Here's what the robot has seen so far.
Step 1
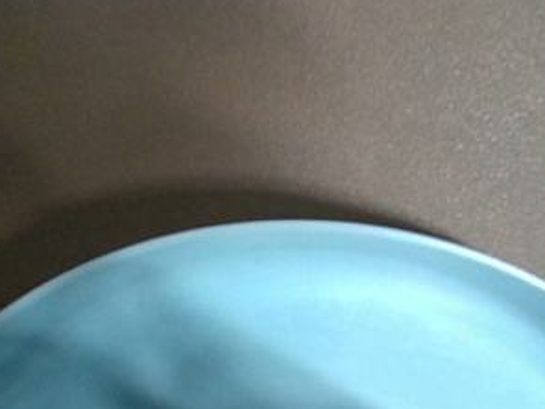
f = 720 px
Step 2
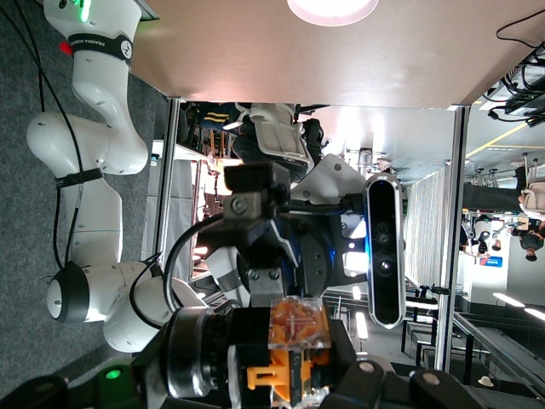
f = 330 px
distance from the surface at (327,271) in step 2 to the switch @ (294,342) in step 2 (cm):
15
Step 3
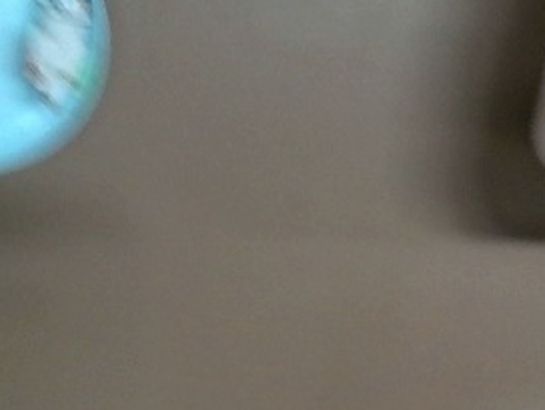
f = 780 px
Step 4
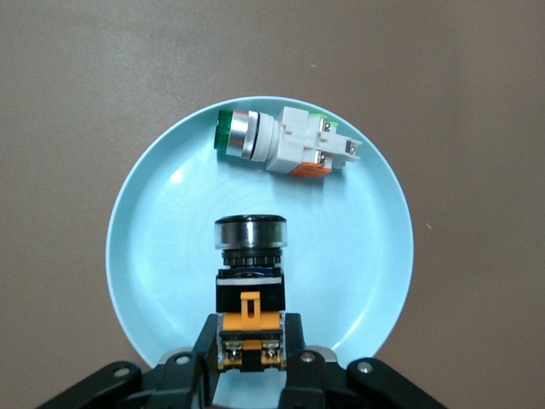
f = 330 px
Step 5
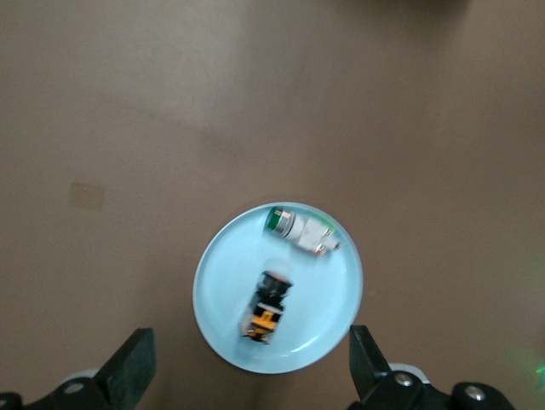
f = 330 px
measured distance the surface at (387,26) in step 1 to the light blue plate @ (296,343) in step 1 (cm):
6
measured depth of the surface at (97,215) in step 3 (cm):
57
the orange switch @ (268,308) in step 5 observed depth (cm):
33
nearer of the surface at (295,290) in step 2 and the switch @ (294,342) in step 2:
switch @ (294,342) in step 2
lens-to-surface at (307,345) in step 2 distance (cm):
12
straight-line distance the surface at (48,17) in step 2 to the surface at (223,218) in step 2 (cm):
75
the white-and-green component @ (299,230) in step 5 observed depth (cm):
34
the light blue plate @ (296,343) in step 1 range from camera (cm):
14
